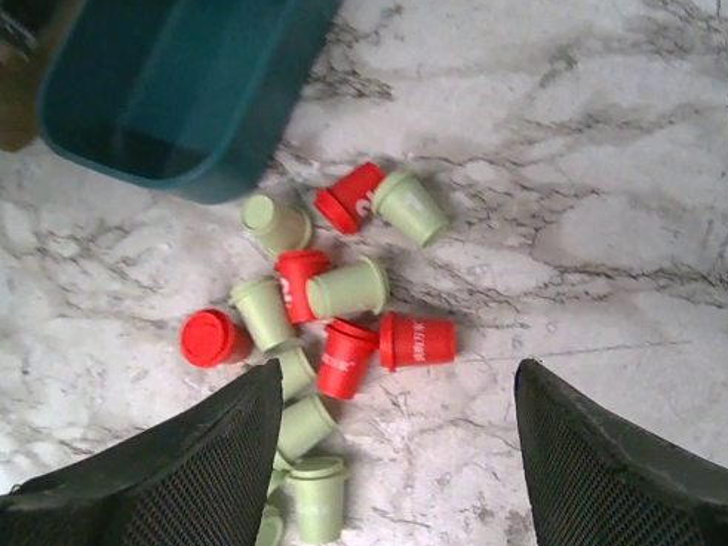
How do the point at (491, 126) and the point at (171, 135) compare, which is closer to the camera?
Answer:
the point at (491, 126)
What's the z-distance of the point at (670, 278) from the camera? Roughly is fine.
Answer:
around 318 millimetres
So which is further, the point at (257, 377) or the point at (98, 5)?
Answer:
the point at (98, 5)
What is the depth value of the point at (251, 382)? Roughly is fine.
Answer:
around 125 millimetres
For this image, is the point at (682, 272) less than 500 millimetres away from the camera? True or false?
Answer:
true
